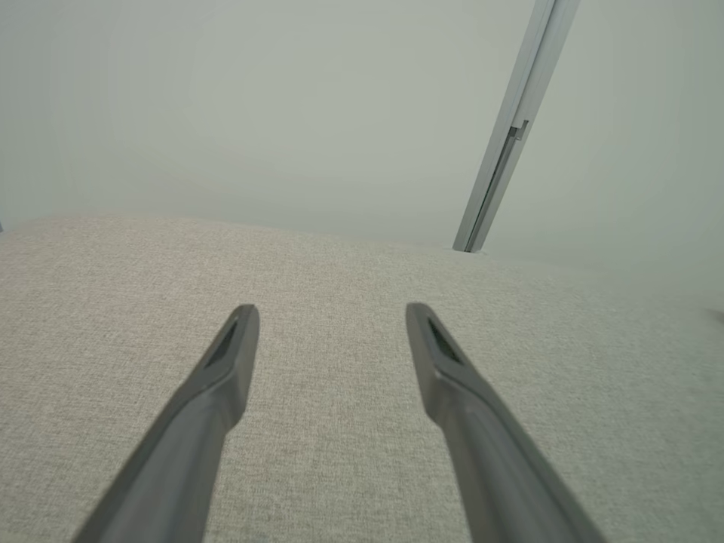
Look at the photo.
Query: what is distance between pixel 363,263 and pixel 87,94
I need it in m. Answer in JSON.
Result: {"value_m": 0.521}
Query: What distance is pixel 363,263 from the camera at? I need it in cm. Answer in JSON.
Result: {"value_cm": 38.8}
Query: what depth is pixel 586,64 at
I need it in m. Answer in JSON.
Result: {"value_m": 0.586}
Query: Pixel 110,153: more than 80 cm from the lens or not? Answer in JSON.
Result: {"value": false}
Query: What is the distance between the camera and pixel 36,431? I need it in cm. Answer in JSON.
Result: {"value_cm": 17.7}
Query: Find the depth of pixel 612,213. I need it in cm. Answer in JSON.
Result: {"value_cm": 72.6}
